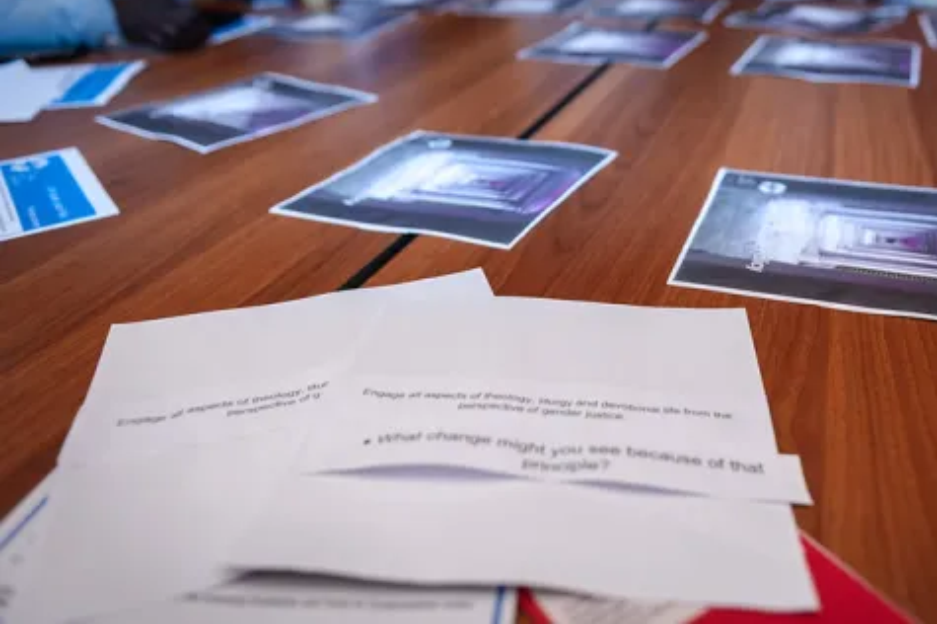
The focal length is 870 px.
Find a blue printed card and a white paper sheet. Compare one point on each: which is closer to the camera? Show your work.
Blue printed card: pixel (93, 83), depth: about 90.3 cm
White paper sheet: pixel (543, 512), depth: about 37.0 cm
Depths: 37.0 < 90.3
Closer: white paper sheet
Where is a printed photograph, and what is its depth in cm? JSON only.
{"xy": [861, 251], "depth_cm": 54.5}
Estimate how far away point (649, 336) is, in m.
0.469
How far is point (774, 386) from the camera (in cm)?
43.8
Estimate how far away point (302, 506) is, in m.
0.372
